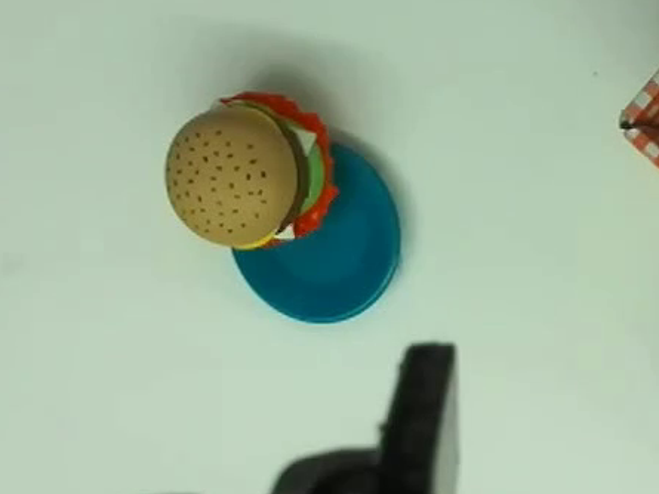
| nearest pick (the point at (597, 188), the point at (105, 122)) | The point at (597, 188) |
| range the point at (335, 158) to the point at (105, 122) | 14.1 cm |
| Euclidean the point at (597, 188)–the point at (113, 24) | 27.8 cm |
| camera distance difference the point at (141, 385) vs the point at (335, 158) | 9.3 cm |
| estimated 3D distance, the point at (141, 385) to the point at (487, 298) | 22.2 cm |
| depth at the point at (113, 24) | 61.7 cm |
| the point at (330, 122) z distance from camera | 57.5 cm |
